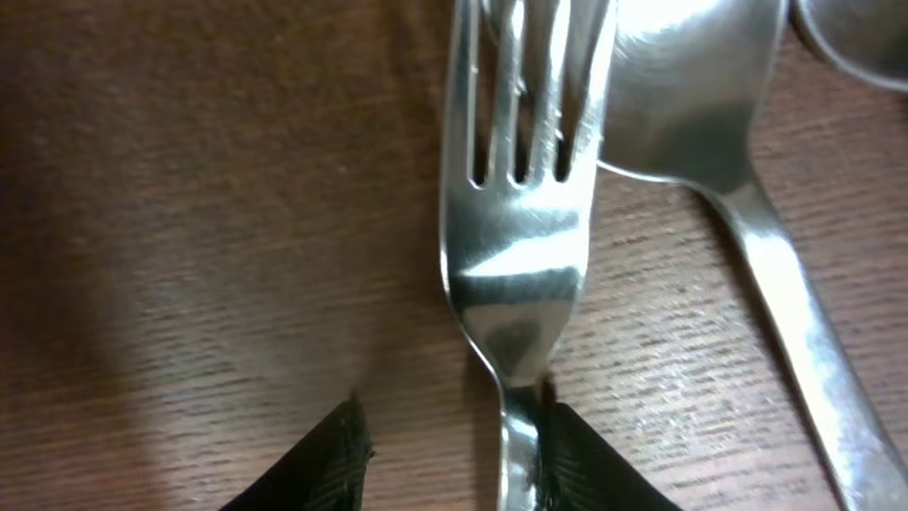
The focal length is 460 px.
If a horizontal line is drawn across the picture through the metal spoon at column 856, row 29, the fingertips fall below it.
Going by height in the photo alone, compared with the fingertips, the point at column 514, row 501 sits lower.
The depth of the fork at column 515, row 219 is 76 mm.
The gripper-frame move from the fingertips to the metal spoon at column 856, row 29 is 65 mm to the right, 73 mm up and 11 mm forward.
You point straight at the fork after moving 11 mm to the right and 45 mm up.
